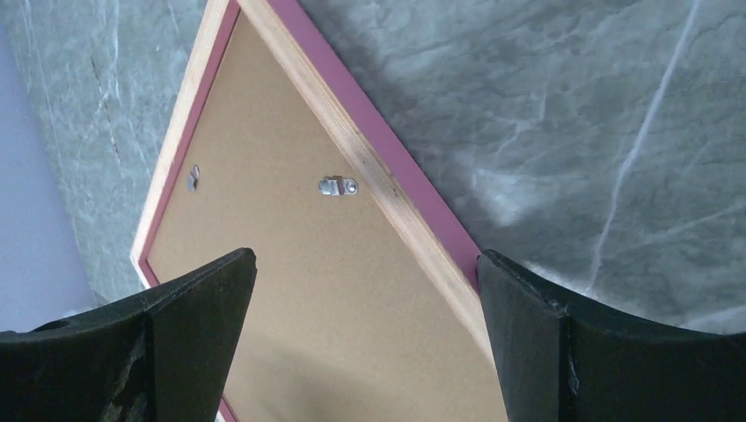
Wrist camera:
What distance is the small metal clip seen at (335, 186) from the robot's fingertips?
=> 56 mm
